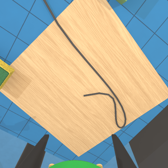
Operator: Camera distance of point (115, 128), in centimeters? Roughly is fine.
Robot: Roughly 39 cm.
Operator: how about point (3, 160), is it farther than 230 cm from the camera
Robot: No.
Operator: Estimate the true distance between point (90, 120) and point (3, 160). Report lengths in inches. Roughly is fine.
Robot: My estimate is 72 in.
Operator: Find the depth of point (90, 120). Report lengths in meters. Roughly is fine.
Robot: The camera is 0.38 m from point (90, 120).
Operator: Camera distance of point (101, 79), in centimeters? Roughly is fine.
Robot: About 33 cm from the camera.
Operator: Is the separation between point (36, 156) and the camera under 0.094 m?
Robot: No.
